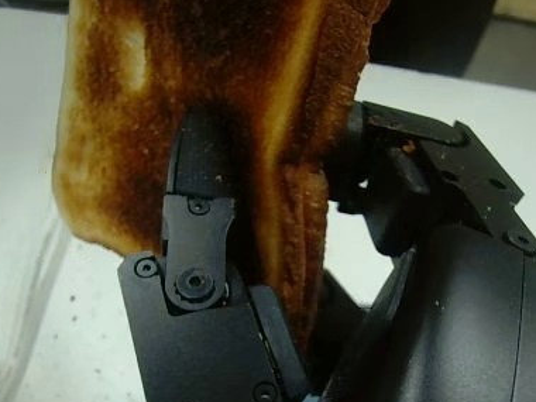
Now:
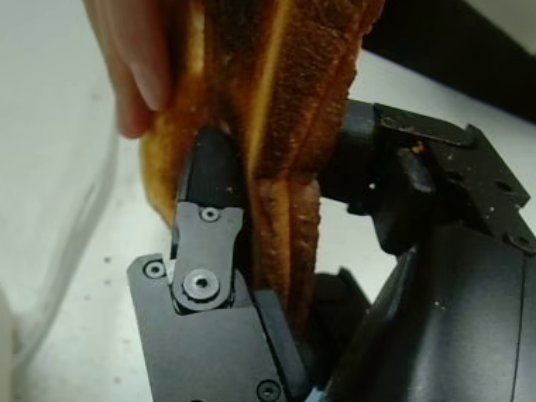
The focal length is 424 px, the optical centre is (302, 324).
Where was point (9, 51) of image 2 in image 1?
out of view
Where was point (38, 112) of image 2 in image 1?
out of view
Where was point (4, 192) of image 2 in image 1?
out of view
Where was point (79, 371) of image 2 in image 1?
out of view
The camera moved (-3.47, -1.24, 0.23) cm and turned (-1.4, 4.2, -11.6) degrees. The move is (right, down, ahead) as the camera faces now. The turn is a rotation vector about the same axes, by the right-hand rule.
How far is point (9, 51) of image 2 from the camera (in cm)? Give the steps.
In image 1: out of view, so can't triangulate
Estimated depth ≈ 25.3 cm
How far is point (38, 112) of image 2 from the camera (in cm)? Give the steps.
In image 1: out of view, so can't triangulate
Estimated depth ≈ 23.9 cm
